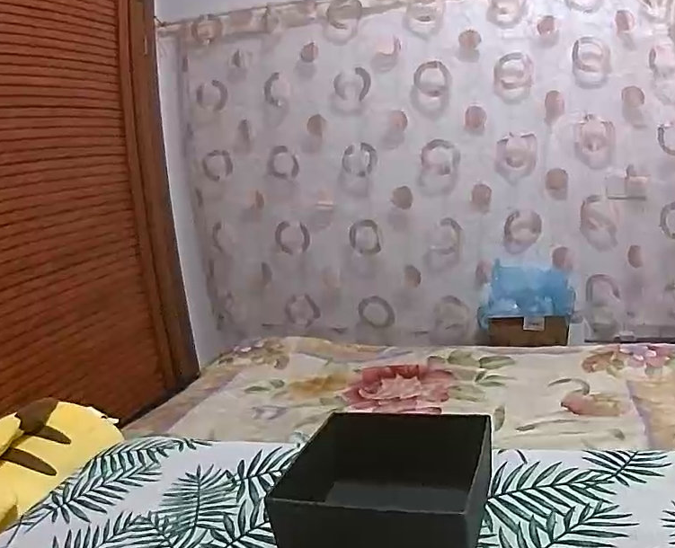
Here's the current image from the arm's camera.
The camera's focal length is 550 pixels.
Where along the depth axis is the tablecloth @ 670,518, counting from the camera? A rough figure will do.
305 mm

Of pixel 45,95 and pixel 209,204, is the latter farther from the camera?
Yes

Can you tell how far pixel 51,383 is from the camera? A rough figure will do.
1092 mm

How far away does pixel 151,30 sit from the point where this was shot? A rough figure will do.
2308 mm

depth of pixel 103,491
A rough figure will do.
465 mm

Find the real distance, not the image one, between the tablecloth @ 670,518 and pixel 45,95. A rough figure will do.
1358 mm

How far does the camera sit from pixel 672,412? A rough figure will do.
1002 mm

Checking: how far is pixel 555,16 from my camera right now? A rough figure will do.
1917 mm

